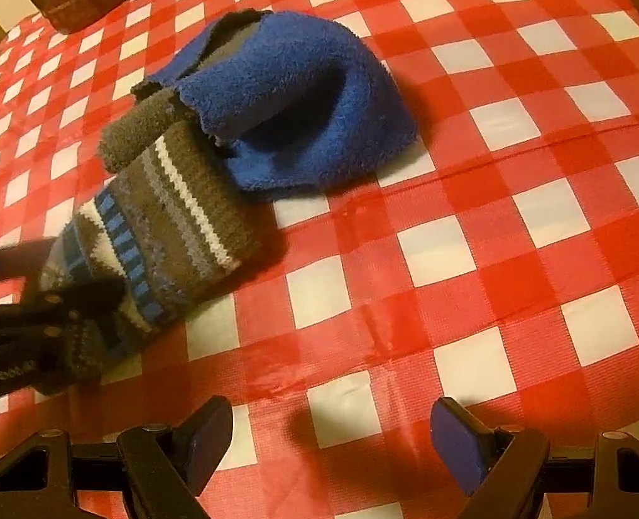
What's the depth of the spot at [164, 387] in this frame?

0.206m

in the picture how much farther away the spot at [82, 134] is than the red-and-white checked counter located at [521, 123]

0.106m

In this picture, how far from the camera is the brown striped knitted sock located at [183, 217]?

0.213m

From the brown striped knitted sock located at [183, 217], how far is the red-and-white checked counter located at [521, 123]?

0.167m

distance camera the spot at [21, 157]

0.330m

